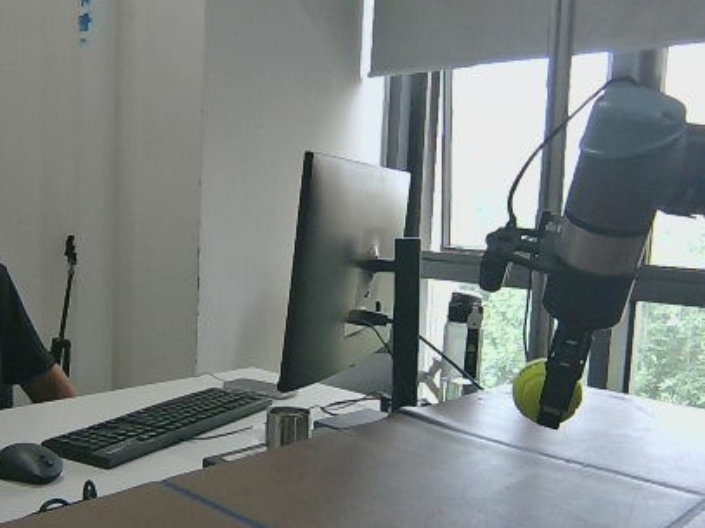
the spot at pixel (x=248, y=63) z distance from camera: 2.52 m.
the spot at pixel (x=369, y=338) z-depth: 1.34 m.
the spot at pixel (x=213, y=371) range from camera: 2.51 m.
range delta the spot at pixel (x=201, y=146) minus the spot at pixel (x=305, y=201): 1.35 m.
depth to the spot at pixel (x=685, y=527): 0.76 m.
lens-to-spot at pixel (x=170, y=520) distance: 0.69 m.
